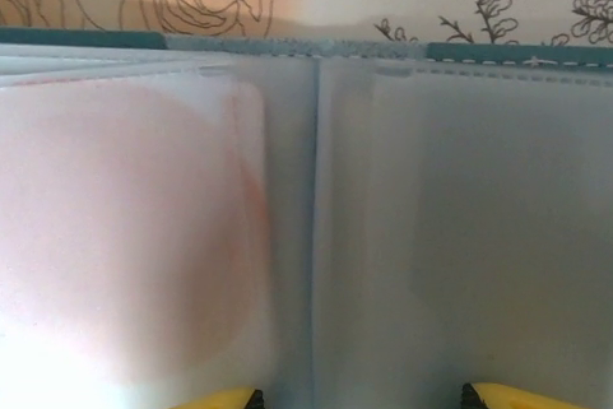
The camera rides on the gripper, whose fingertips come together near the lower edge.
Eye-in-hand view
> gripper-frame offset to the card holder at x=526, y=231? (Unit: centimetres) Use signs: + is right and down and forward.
[2.8, -3.4, 0.7]
